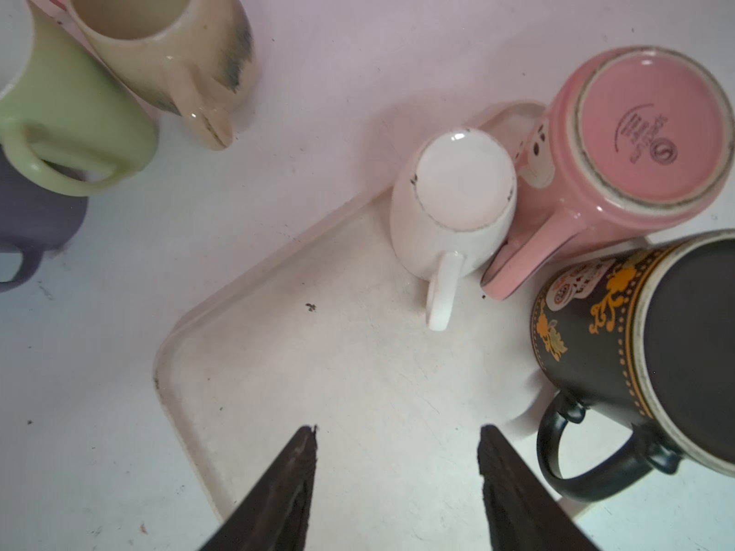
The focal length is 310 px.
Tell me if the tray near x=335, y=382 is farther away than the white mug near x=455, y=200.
Yes

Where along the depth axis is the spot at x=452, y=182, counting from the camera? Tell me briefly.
The camera is 151 mm from the spot at x=452, y=182.

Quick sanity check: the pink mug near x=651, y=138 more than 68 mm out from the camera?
Yes

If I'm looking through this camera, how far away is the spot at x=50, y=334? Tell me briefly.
I'd say 283 mm.

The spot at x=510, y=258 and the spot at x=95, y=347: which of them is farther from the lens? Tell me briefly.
The spot at x=95, y=347 is more distant.

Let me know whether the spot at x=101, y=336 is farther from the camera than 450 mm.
No

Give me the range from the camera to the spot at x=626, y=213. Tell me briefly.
127 mm, roughly.

